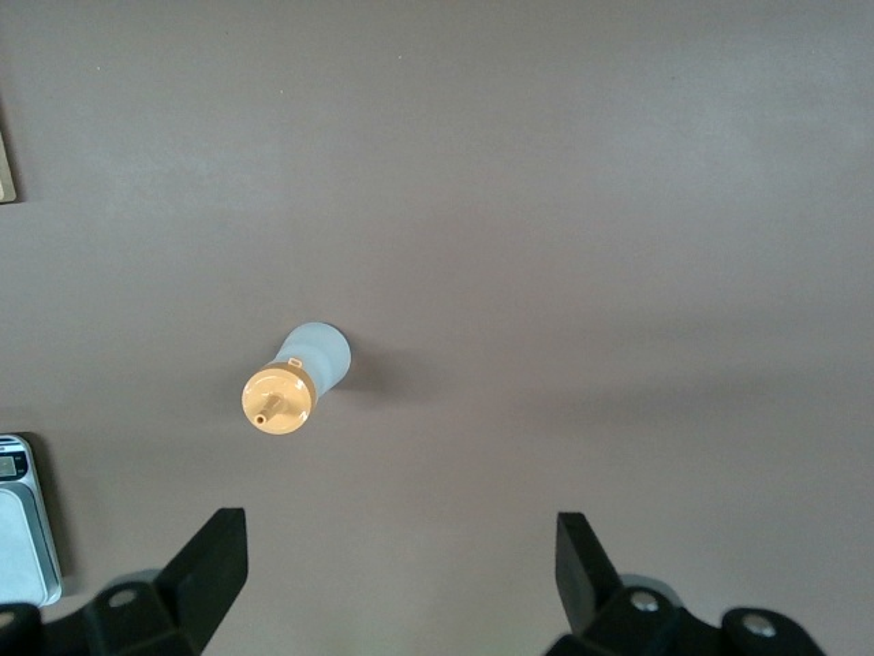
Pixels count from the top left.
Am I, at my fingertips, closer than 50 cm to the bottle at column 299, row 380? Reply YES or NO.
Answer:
YES
